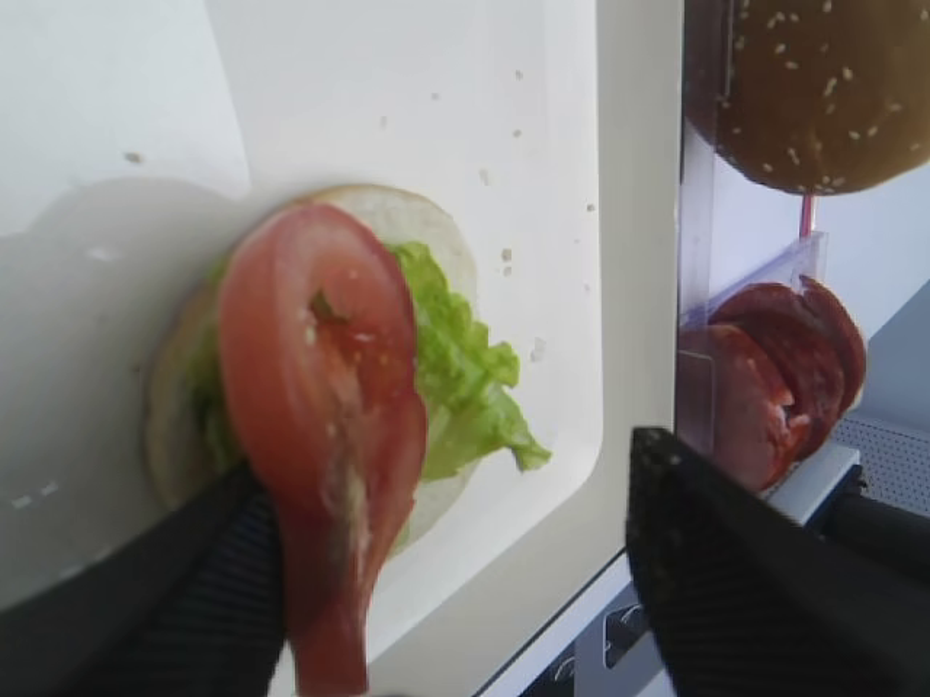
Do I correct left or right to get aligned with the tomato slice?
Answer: Pretty sure it's left.
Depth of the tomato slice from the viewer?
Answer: That's 10.6 centimeters.
